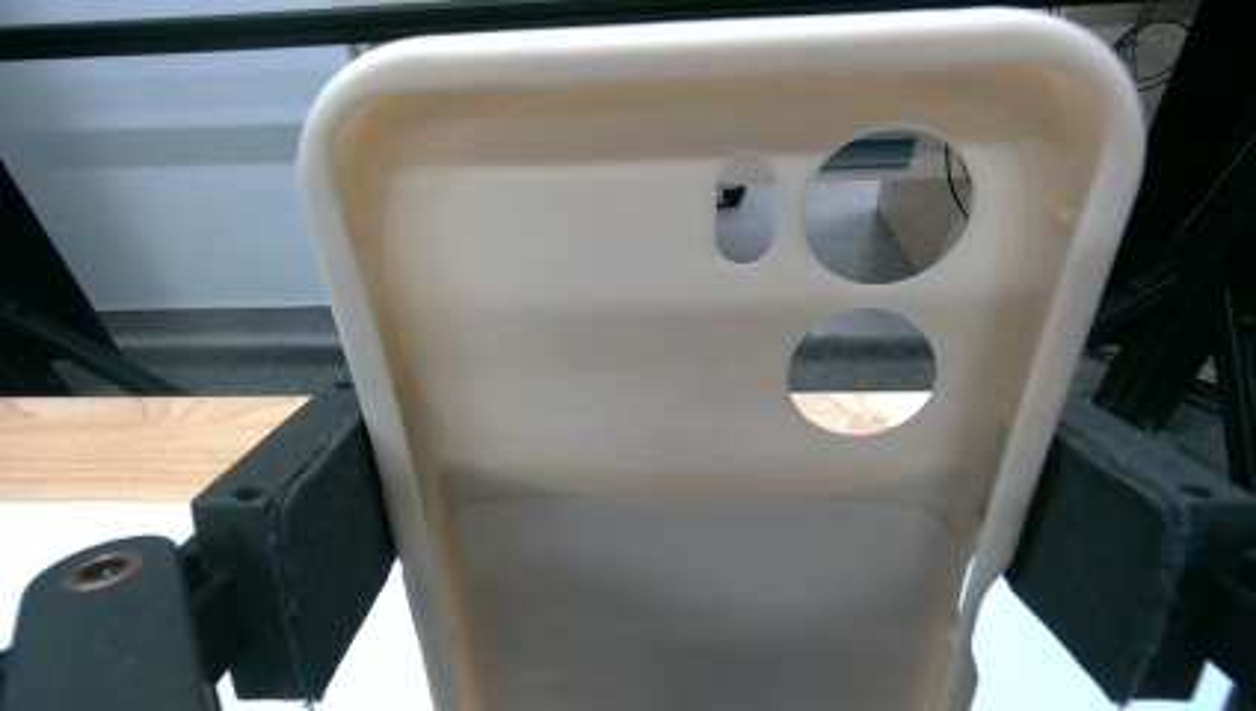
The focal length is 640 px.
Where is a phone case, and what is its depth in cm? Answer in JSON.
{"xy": [712, 445], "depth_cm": 7.8}
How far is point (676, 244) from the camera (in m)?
0.068
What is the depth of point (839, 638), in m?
0.089
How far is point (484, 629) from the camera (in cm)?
9.2
